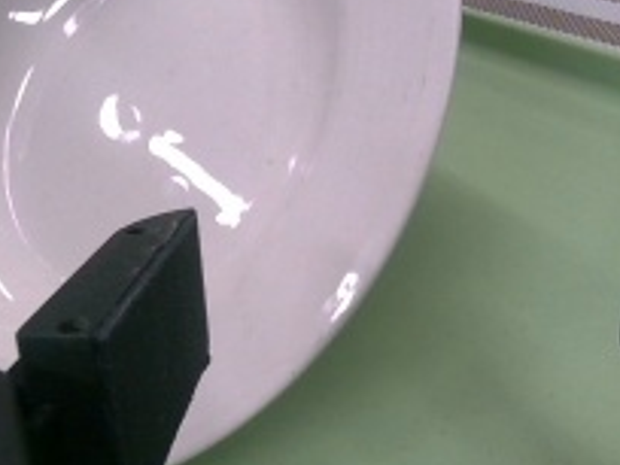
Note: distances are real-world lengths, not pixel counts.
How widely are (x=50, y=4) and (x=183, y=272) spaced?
0.16 m

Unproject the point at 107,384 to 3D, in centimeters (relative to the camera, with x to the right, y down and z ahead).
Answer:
(-2.2, 1.7, 7.4)

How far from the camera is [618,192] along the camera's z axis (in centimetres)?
17.3

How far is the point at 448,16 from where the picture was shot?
0.13 m

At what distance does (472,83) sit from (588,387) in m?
0.12

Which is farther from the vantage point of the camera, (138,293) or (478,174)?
(478,174)

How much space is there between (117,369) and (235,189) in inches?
3.93

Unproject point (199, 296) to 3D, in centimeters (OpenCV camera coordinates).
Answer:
(-1.7, 1.0, 10.3)

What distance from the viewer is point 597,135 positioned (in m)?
0.19

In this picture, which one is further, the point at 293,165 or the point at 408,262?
the point at 408,262

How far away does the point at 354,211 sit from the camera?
0.14m

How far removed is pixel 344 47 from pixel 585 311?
0.08 metres

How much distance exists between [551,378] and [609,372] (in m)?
0.01

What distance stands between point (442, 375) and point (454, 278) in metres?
0.03

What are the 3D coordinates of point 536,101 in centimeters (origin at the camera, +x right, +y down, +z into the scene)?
(7.3, -4.2, 20.9)

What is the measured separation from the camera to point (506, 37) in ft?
0.75

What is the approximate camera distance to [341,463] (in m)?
0.15

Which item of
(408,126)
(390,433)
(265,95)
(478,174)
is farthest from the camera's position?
(478,174)

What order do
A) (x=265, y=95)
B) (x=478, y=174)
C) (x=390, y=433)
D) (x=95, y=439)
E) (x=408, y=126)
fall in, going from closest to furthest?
(x=95, y=439), (x=408, y=126), (x=390, y=433), (x=265, y=95), (x=478, y=174)

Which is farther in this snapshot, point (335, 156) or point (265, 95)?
point (265, 95)

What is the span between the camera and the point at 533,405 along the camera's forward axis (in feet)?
0.47

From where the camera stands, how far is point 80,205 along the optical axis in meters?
0.20

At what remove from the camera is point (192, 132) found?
185 millimetres
